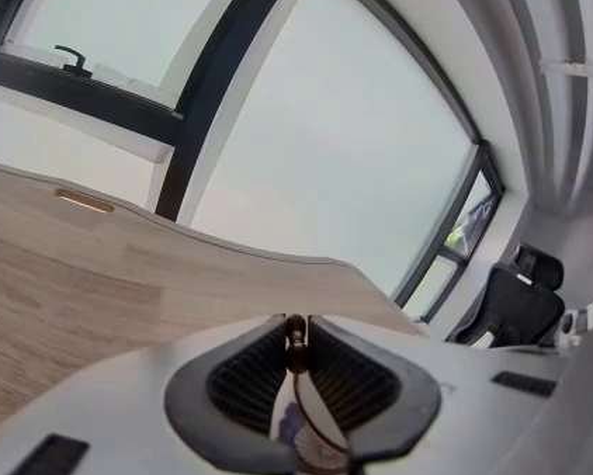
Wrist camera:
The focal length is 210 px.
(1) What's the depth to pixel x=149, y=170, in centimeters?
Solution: 60.8 centimeters.
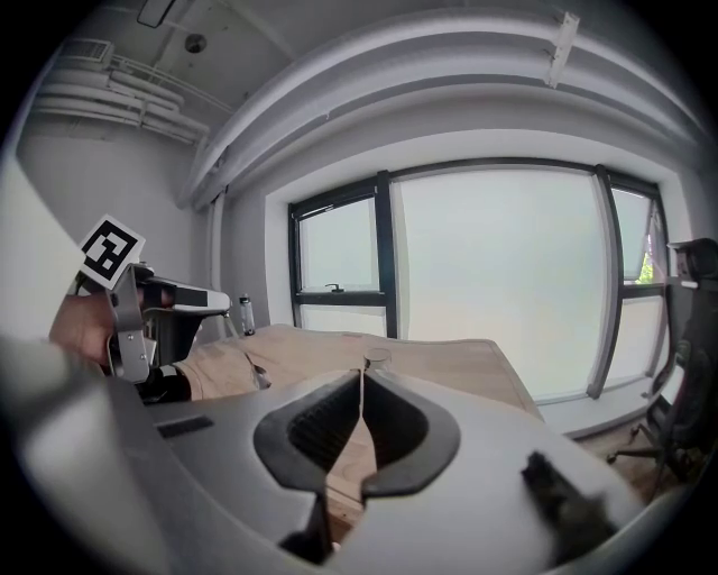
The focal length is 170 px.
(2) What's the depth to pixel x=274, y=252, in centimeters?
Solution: 134.7 centimeters.
